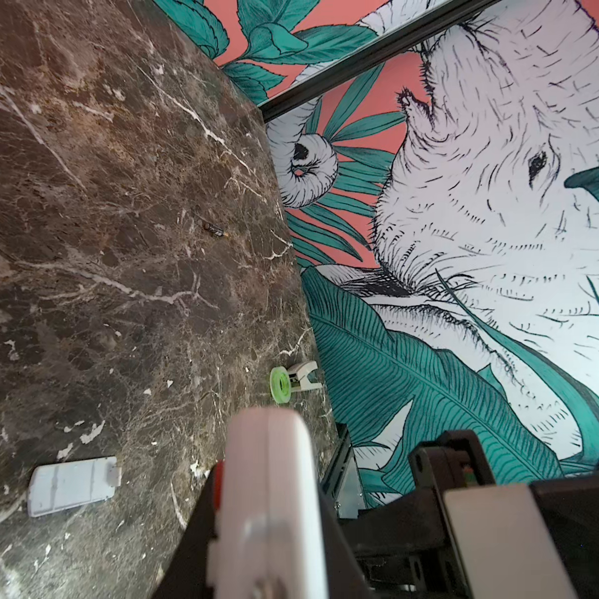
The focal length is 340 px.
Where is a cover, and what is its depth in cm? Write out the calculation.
Position in the image: (72, 484)
Endpoints: (27, 493), (120, 477)
Apparent span = sqrt((120 - 27)^2 + (493 - 477)^2) = 94 px
Actual span ≈ 6.0 cm
Depth = focal length * actual span / apparent span = 340 * 6.0 / 94 = 21.7 cm
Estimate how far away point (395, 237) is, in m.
0.73
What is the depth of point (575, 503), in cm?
7.7
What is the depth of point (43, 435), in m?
0.21
